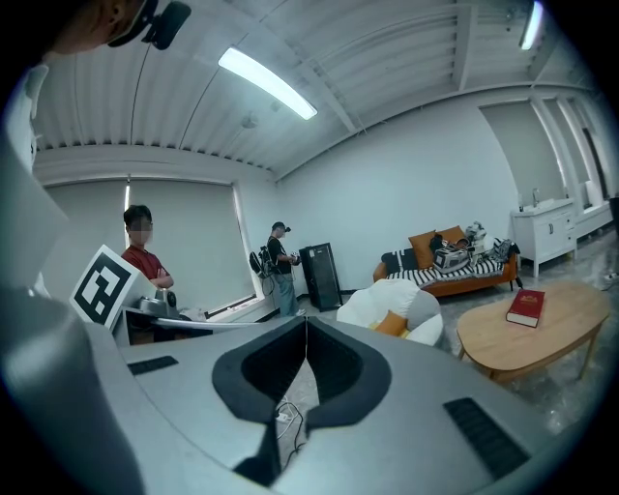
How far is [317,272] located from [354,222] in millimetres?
1045

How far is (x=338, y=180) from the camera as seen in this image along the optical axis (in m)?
2.473

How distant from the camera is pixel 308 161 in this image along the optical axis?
2.767 meters

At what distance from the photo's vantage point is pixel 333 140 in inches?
92.27

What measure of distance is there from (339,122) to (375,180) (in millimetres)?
1138

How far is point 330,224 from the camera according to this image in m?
2.673

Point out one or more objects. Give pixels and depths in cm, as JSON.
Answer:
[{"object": "orange cushion", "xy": [391, 325], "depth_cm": 94.1}]

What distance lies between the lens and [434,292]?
1268mm

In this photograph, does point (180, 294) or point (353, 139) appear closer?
point (180, 294)

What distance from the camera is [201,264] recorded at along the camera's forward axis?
74.99 inches

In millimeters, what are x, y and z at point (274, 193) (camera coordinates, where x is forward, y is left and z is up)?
(3083, 737, 1154)

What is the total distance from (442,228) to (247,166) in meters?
3.484

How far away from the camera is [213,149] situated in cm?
182.4

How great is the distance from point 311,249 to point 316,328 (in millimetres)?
2144

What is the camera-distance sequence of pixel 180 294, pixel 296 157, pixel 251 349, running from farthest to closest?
pixel 296 157 → pixel 180 294 → pixel 251 349

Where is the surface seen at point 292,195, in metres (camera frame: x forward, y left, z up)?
(3.077, 0.326, 1.096)

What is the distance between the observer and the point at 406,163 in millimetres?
1792

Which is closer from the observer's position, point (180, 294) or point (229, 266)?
point (180, 294)
